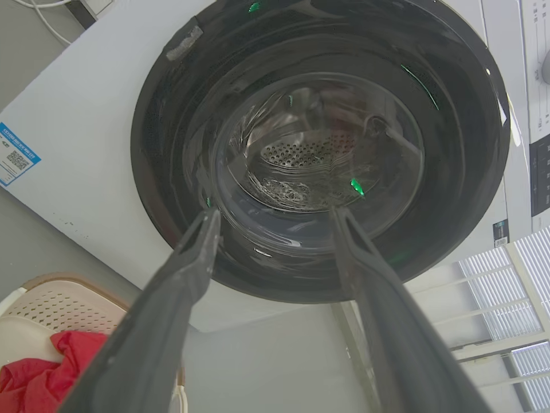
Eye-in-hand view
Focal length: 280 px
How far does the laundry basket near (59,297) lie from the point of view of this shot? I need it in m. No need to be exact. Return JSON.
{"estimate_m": 0.41}
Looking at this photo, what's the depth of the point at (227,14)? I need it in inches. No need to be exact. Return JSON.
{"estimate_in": 11}
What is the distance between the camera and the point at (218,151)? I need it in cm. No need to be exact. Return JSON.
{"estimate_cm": 41}
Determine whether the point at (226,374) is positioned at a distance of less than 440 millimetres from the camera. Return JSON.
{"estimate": false}
